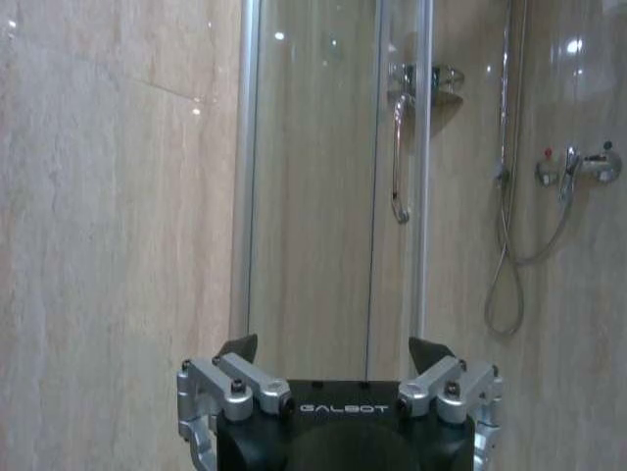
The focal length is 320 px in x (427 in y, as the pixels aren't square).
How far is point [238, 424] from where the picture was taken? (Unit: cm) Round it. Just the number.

13

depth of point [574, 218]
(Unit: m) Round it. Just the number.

1.00

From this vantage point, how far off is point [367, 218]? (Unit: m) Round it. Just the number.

0.56

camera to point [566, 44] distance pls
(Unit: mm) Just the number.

1029

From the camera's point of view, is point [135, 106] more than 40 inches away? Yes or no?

no

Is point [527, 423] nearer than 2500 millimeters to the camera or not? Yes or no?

yes

